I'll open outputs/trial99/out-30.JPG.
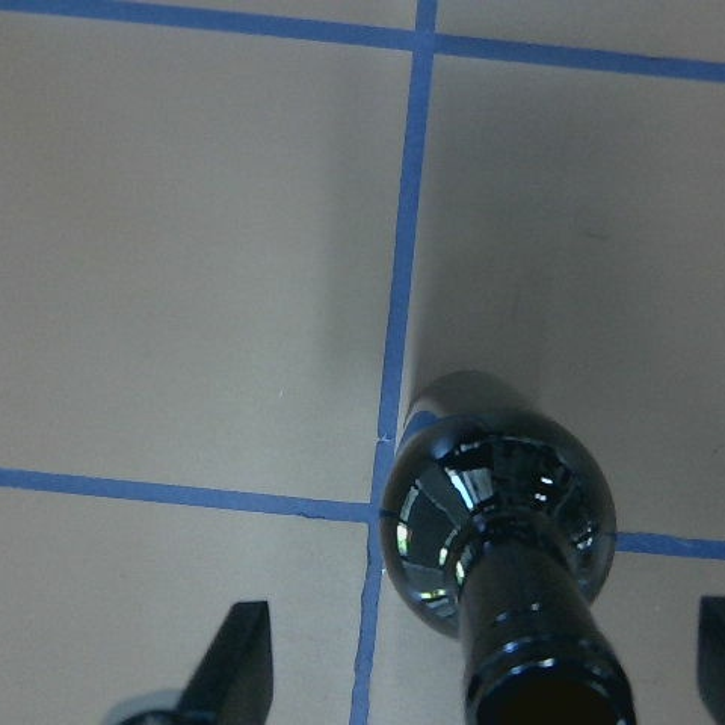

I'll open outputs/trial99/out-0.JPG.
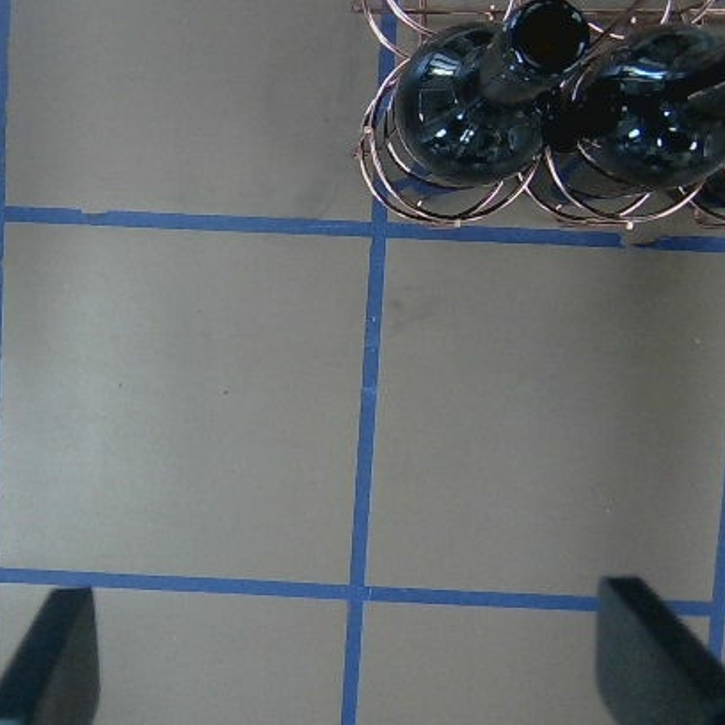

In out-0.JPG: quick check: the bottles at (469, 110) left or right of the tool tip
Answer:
Relative to the gripper, the bottles at (469, 110) is on the right.
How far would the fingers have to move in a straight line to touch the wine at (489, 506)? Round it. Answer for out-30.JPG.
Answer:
The straight-line distance between the gripper tips and the wine at (489, 506) is 4 cm.
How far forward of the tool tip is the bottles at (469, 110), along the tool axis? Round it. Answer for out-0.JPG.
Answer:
Along the gripper's pointing direction, the bottles at (469, 110) lies ahead of the fingertips by 19 cm.
